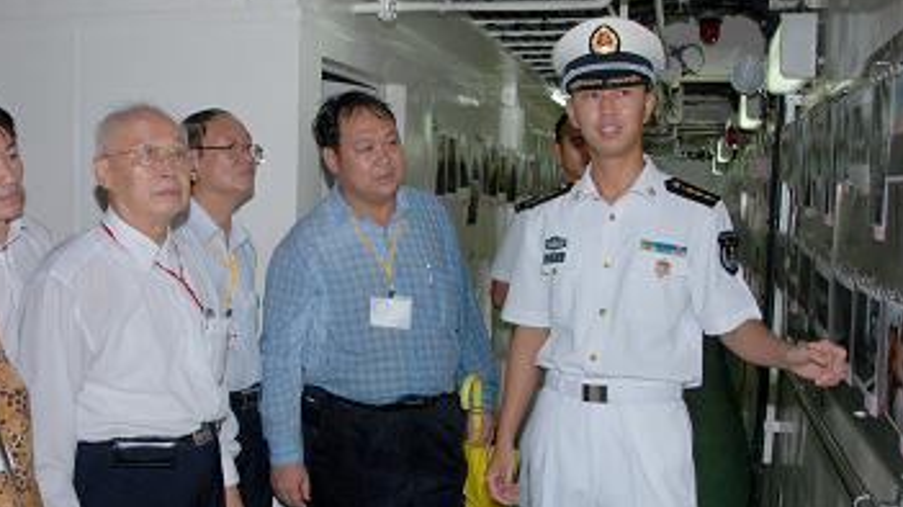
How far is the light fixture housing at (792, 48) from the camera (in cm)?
368.6
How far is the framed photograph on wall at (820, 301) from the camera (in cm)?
321.7
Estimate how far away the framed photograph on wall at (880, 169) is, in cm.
233.0
